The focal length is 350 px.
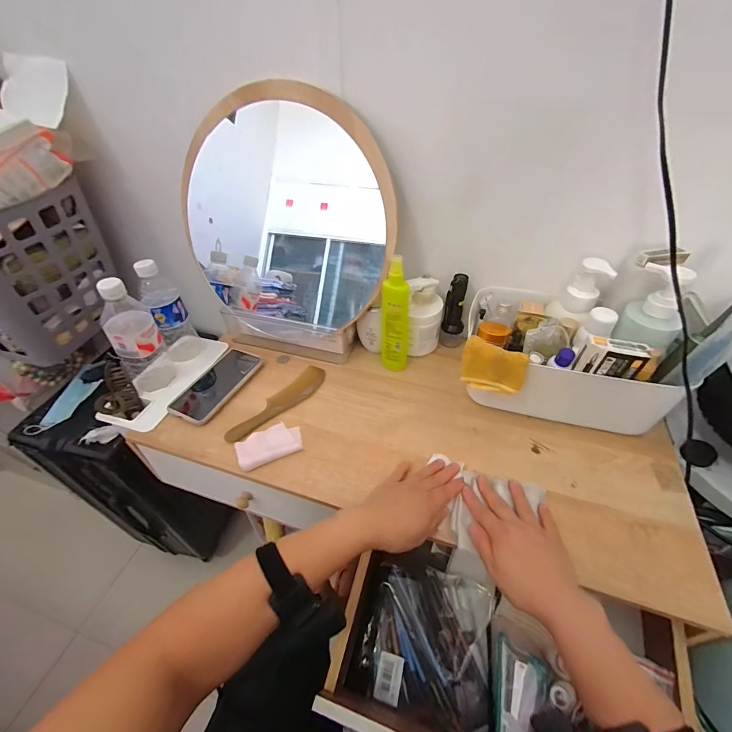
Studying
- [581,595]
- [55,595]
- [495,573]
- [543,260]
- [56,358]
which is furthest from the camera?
[55,595]

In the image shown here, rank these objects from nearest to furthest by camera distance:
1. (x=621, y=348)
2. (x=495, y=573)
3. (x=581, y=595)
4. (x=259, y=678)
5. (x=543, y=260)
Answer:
(x=581, y=595) < (x=495, y=573) < (x=621, y=348) < (x=259, y=678) < (x=543, y=260)

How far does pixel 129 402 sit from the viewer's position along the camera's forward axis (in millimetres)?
592

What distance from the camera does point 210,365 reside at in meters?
0.655

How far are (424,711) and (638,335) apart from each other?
54.9 cm

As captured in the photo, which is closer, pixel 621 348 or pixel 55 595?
pixel 621 348

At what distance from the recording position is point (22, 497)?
1.295 metres

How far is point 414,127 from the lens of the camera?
0.515 m

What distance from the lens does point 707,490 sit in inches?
21.15

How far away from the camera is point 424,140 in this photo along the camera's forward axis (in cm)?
52.3

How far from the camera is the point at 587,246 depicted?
1.743ft

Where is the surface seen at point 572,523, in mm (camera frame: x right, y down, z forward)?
(258, 196, 436)

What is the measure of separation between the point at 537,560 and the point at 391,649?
0.762 feet

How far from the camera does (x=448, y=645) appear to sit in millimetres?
439

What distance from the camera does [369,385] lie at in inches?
24.78

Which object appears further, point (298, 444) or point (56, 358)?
point (56, 358)

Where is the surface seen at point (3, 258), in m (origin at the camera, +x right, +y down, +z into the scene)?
(-0.608, -0.180, 0.584)

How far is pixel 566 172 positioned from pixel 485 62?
0.183 meters

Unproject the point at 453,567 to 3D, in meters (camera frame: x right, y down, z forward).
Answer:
(0.129, 0.299, 0.517)

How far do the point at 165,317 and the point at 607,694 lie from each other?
72.1 centimetres

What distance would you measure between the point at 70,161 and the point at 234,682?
2.975 ft

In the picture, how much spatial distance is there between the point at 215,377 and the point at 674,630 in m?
0.807

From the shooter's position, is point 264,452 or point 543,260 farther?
point 543,260
